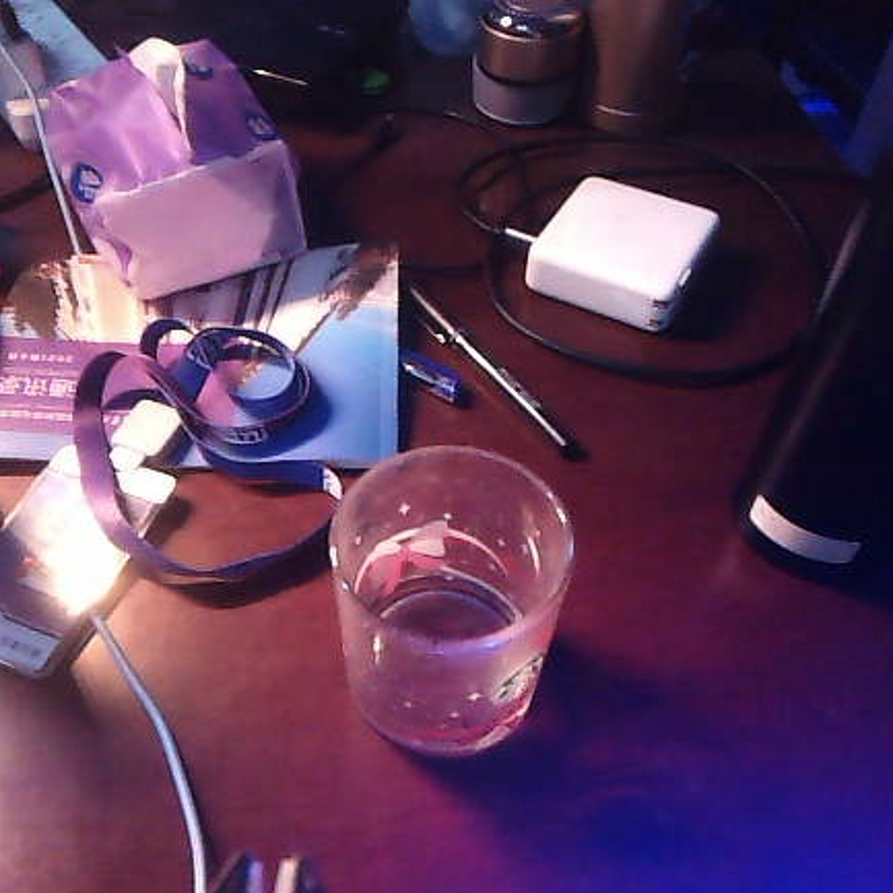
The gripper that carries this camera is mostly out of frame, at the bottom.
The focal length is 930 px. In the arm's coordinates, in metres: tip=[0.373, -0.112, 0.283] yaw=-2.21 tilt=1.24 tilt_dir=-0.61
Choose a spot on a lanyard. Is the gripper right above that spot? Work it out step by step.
Lanyard: at (201, 382)
Going straight down, the gripper lands: below the picture
Offset right in the picture ≈ -0.088 m
Offset up in the picture ≈ 0.308 m
Picture right, in the arm's axes = (cos(yaw), sin(yaw)) = (cos(-2.21), sin(-2.21)) = (-0.597, -0.803)
Picture up, in the arm's axes = (-sin(yaw), cos(yaw)) = (0.803, -0.597)
Move = offset right * picture right + offset up * picture up = -0.088 * (-0.597, -0.803) + 0.308 * (0.803, -0.597) = (0.300, -0.113) m
New position = tip + move = (0.373, -0.112) + (0.300, -0.113) = (0.673, -0.225) m
Length of the move = sqrt(0.300^2 + (-0.113)^2) = 0.321 m
Lined up (within 0.02 m)? 0.321 >= 0.02, so no
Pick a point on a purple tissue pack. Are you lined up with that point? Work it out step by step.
Purple tissue pack: at (192, 168)
Going straight down, the gripper lands: below the picture
Offset right in the picture ≈ -0.086 m
Offset up in the picture ≈ 0.379 m
Picture right, in the arm's axes = (cos(yaw), sin(yaw)) = (cos(-2.21), sin(-2.21)) = (-0.597, -0.803)
Picture up, in the arm's axes = (-sin(yaw), cos(yaw)) = (0.803, -0.597)
Move = offset right * picture right + offset up * picture up = -0.086 * (-0.597, -0.803) + 0.379 * (0.803, -0.597) = (0.356, -0.157) m
New position = tip + move = (0.373, -0.112) + (0.356, -0.157) = (0.729, -0.269) m
Length of the move = sqrt(0.356^2 + (-0.157)^2) = 0.389 m
Lined up (within 0.02 m)? 0.389 >= 0.02, so no
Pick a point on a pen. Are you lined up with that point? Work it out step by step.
Pen: at (502, 382)
Going straight down, the gripper lands: below the picture
Offset right in the picture ≈ 0.057 m
Offset up in the picture ≈ 0.312 m
Picture right, in the arm's axes = (cos(yaw), sin(yaw)) = (cos(-2.21), sin(-2.21)) = (-0.597, -0.803)
Picture up, in the arm's axes = (-sin(yaw), cos(yaw)) = (0.803, -0.597)
Move = offset right * picture right + offset up * picture up = 0.057 * (-0.597, -0.803) + 0.312 * (0.803, -0.597) = (0.217, -0.232) m
New position = tip + move = (0.373, -0.112) + (0.217, -0.232) = (0.590, -0.344) m
Length of the move = sqrt(0.217^2 + (-0.232)^2) = 0.318 m
Lined up (within 0.02 m)? 0.318 >= 0.02, so no
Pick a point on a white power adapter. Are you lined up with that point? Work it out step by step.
White power adapter: at (623, 246)
Going straight down, the gripper lands: below the picture
Offset right in the picture ≈ 0.125 m
Offset up in the picture ≈ 0.387 m
Picture right, in the arm's axes = (cos(yaw), sin(yaw)) = (cos(-2.21), sin(-2.21)) = (-0.597, -0.803)
Picture up, in the arm's axes = (-sin(yaw), cos(yaw)) = (0.803, -0.597)
Move = offset right * picture right + offset up * picture up = 0.125 * (-0.597, -0.803) + 0.387 * (0.803, -0.597) = (0.236, -0.331) m
New position = tip + move = (0.373, -0.112) + (0.236, -0.331) = (0.609, -0.443) m
Length of the move = sqrt(0.236^2 + (-0.331)^2) = 0.407 m
Lined up (within 0.02 m)? 0.407 >= 0.02, so no
